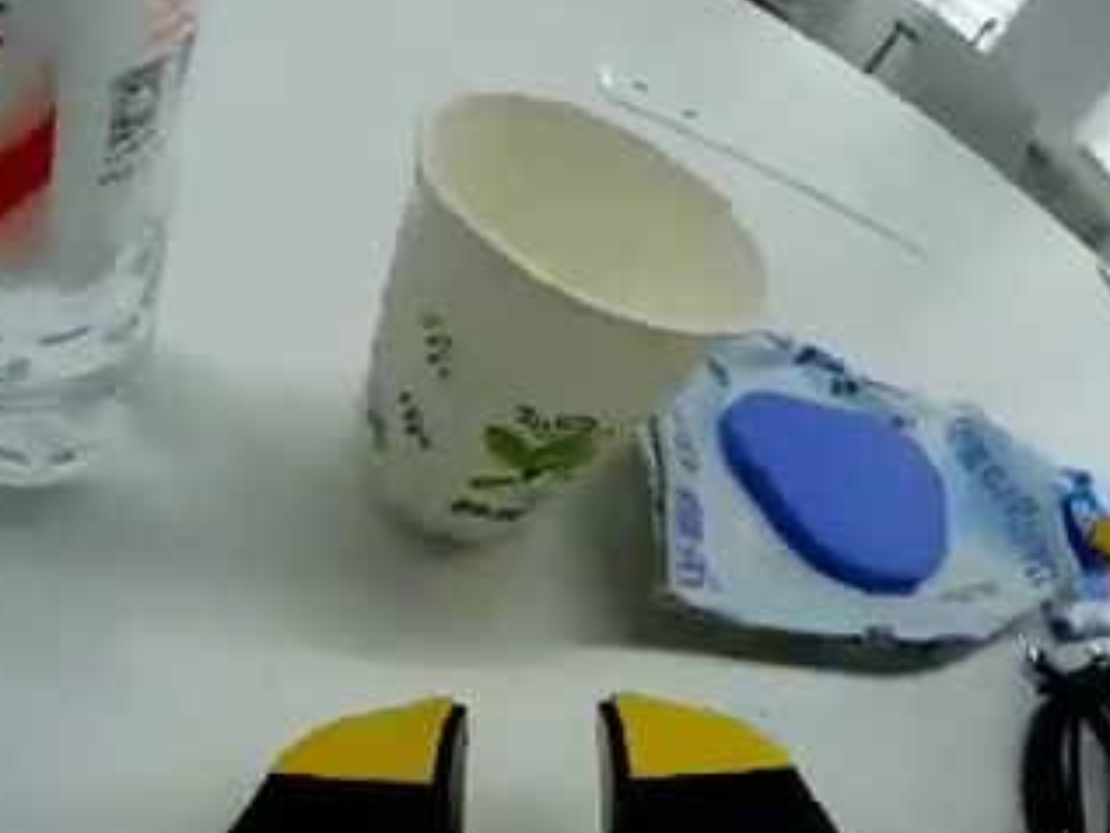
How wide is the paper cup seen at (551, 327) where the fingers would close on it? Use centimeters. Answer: 5.6
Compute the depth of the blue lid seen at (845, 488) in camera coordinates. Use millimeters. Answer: 229
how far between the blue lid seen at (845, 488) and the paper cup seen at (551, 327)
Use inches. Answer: 6.3
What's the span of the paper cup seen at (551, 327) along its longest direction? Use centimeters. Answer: 8.6
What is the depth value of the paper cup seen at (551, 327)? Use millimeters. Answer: 112
